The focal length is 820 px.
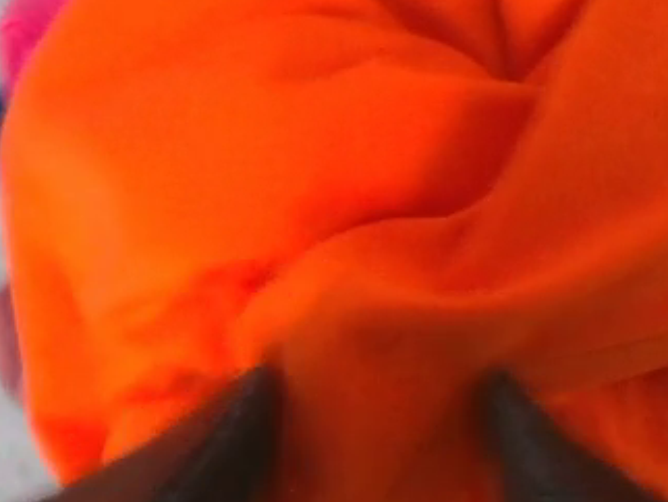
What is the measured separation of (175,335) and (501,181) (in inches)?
2.84

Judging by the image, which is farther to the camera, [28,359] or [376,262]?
[28,359]

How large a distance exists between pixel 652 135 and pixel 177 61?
9.0cm

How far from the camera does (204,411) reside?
120 millimetres

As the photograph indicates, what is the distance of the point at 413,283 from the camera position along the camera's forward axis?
0.431 feet

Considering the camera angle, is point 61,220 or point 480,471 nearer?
point 480,471

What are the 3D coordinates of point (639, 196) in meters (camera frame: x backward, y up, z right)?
(-0.131, 0.009, 0.050)

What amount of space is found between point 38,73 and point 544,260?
0.386ft

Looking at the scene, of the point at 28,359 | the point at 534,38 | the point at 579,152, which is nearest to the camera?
the point at 579,152

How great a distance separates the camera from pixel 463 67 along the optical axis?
5.71 inches

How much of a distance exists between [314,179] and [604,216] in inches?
1.94

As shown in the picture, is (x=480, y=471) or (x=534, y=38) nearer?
(x=480, y=471)

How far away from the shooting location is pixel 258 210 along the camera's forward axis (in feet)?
0.473

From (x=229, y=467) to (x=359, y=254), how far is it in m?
0.040

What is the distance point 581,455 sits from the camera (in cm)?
9.8

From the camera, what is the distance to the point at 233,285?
0.151m

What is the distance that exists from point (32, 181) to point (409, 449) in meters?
0.104

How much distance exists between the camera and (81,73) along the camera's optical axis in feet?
0.584

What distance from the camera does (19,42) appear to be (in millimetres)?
209

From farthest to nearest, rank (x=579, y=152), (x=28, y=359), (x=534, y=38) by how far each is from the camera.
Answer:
(x=28, y=359) > (x=534, y=38) > (x=579, y=152)

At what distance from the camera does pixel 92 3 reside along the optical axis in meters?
0.180

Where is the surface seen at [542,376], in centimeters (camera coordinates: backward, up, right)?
(-13.7, -2.2, 3.6)

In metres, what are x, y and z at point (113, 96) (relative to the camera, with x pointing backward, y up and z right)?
(-0.166, 0.030, -0.043)
